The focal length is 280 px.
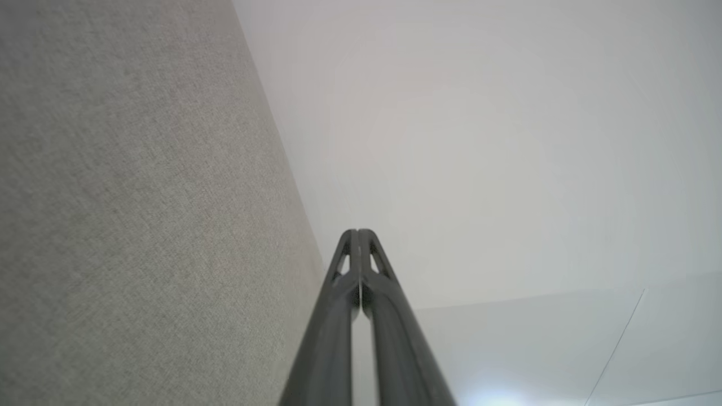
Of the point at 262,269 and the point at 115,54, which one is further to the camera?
the point at 262,269

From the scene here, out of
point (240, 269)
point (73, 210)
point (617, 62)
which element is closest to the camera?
point (73, 210)

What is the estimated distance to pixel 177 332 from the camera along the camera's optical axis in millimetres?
177

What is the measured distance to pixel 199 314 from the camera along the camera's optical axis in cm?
19.6

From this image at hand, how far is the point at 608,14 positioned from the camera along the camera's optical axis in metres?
0.38

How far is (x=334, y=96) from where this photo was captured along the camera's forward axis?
0.54m

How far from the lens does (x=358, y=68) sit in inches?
19.98

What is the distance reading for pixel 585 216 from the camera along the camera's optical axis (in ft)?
1.86

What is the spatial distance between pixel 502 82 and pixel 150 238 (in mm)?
518

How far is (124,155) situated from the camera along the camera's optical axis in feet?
0.52

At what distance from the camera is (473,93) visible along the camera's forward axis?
49.0cm

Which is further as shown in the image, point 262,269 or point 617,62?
point 617,62

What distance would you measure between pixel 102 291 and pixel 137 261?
0.02 meters

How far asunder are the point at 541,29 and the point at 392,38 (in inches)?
8.80

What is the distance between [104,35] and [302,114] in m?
0.42

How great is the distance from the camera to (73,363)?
0.12 m

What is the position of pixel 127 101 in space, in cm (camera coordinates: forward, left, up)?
(16.6, 14.2, 5.6)

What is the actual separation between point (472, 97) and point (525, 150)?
144 mm

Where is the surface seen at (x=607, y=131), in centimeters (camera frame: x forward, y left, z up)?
(46.8, -42.5, 10.6)

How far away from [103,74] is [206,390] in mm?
217

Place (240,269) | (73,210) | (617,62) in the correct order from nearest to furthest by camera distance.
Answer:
(73,210), (240,269), (617,62)

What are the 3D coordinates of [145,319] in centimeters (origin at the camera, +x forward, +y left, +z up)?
(15.9, 12.5, -7.4)

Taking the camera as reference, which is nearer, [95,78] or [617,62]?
[95,78]
